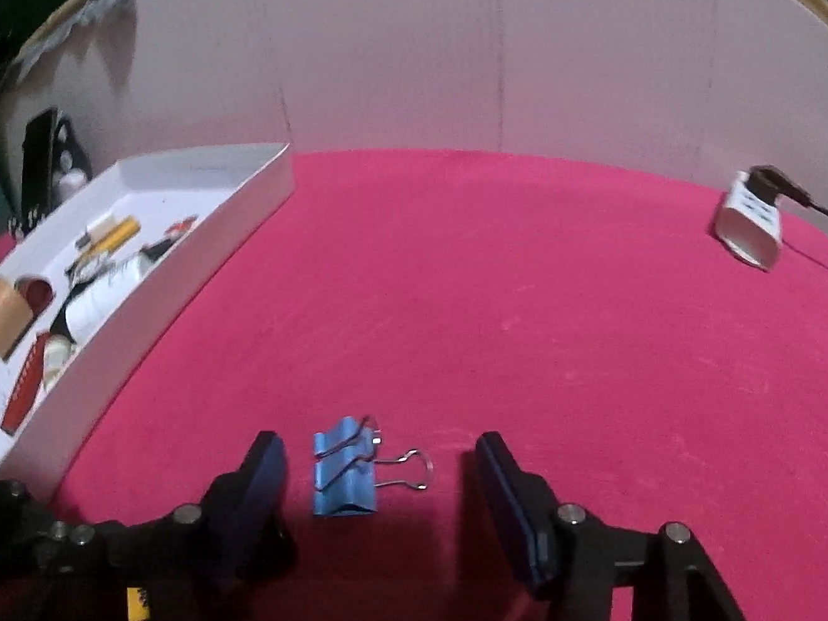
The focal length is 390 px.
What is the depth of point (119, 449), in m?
0.150
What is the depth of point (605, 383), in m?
0.144
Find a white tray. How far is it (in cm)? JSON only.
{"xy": [210, 171], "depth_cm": 30.2}
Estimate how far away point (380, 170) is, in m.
0.296
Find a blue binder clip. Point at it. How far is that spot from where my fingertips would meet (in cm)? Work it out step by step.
Where the fingertips would meet: pixel (382, 442), depth ≈ 12.9 cm
Blue binder clip: pixel (346, 482), depth ≈ 11.8 cm
Forward = object depth − fingertip depth = 11.8 − 12.9 = -1.1 cm
Right of the fingertips ≈ -1.2 cm
Down from the fingertips ≈ 1.1 cm
Total distance = √(forward² + right² + down²) = √((-1.1)² + (-1.2)² + 1.1²) = 2.0 cm
